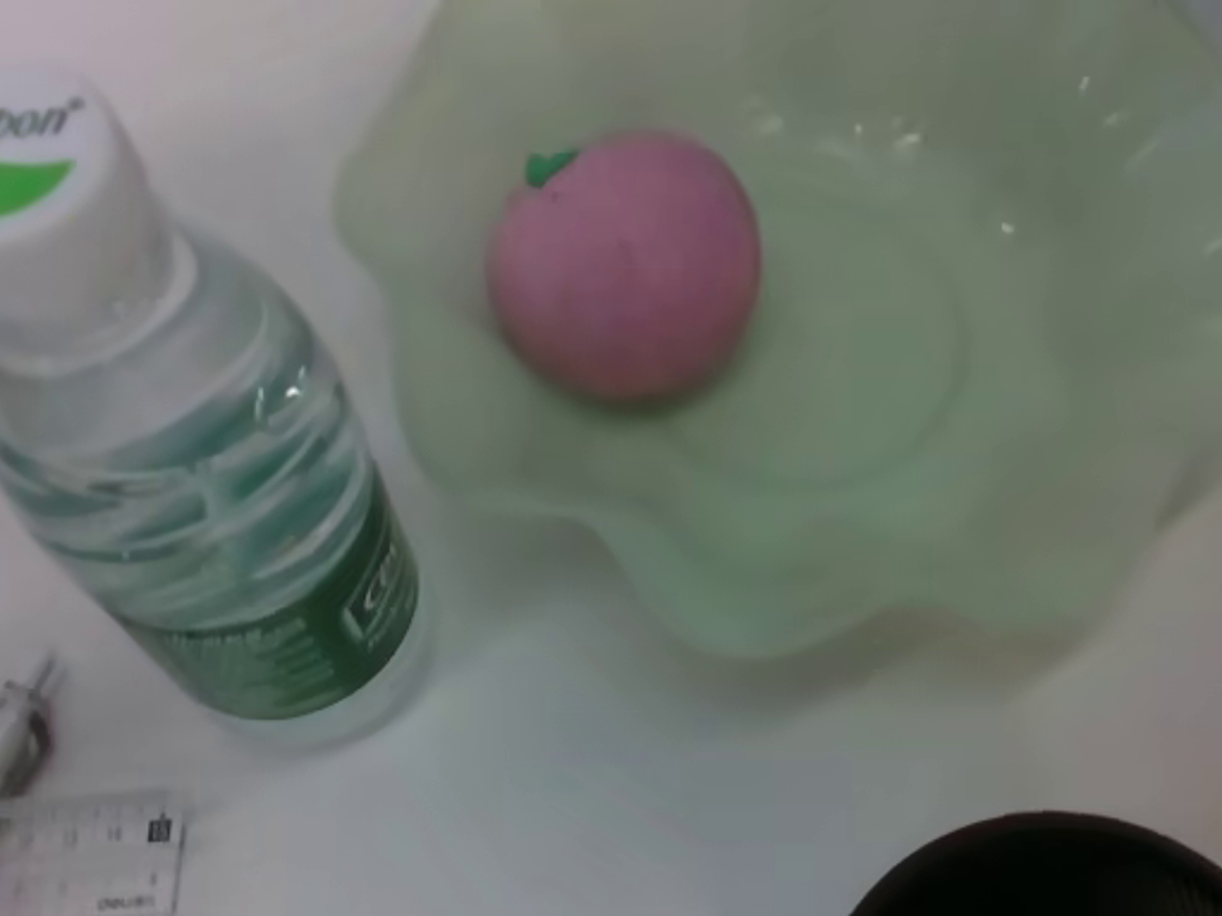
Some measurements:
Query: How far does the pink peach lie from the point of view of this shot, in cm?
Result: 33 cm
Query: gripper aperture needed for the pink peach, in cm?
Result: 6 cm
